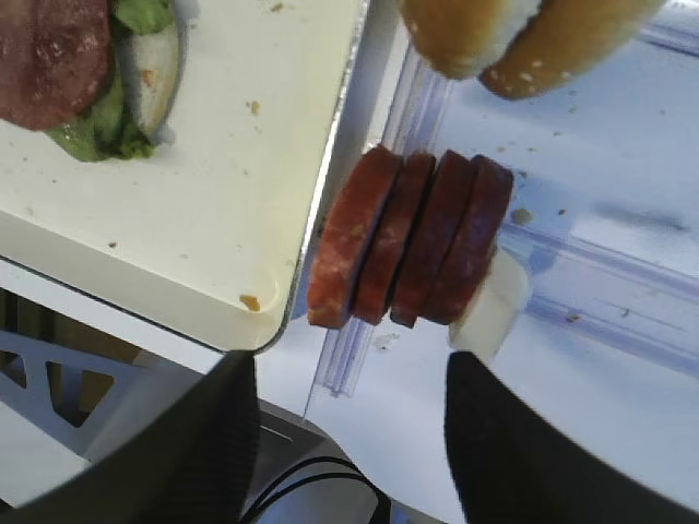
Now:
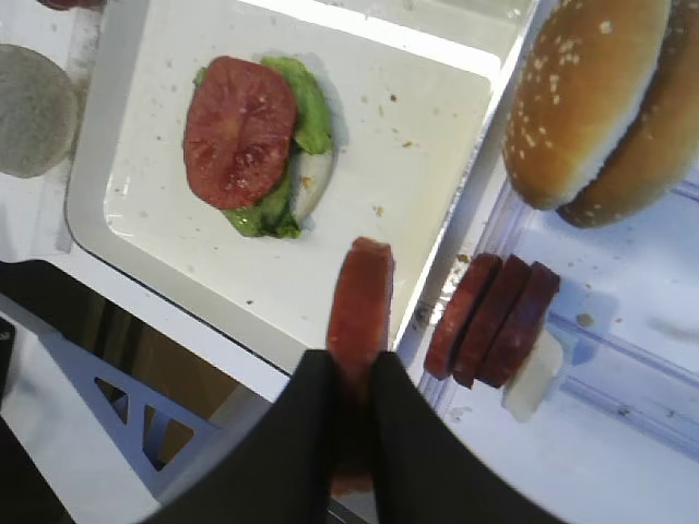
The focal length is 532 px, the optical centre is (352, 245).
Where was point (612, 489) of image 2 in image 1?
[562, 402]
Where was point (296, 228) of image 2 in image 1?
[147, 143]
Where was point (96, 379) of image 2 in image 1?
out of view
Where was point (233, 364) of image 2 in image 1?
[111, 319]
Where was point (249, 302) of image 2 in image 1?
[112, 245]
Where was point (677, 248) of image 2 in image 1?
[631, 112]
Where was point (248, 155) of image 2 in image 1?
[54, 46]
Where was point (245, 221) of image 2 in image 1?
[77, 141]
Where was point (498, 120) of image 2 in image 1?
out of view
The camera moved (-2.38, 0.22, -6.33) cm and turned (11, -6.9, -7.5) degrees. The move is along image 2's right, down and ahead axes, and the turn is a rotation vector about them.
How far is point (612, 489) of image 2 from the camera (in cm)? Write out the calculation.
Same point in image 1: (562, 402)
Lens distortion: small
Corrected for the turn = (562, 402) rotated by (-11, 6.9, 7.5) degrees = (630, 570)
Parallax in y = 570 - 489 = 81 px
Pixels from centre = 570 - 245 = 325 px
Depth = (focal length × move down - pixels from centre × move ahead) / parallax = (532 × 0.22 - 325 × (-6.33)) / 81 = (117.04 - (-2057.25)) / 81 = 2174.29 / 81 = 26.8 cm
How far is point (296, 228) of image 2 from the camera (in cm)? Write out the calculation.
Same point in image 1: (147, 143)
Lens distortion: small
Corrected for the turn = (147, 143) rotated by (-11, 6.9, 7.5) degrees = (229, 228)
Parallax in x = 229 - 296 = -67 px
Pixels from centre = 229 - 352 = -123 px
Depth = (focal length × move right - pixels from centre × move ahead) / parallax = (532 × (-2.38) - (-123) × (-6.33)) / (-67) = (-1266.16 - 778.59) / (-67) = -2044.75 / (-67) = 30.5 cm
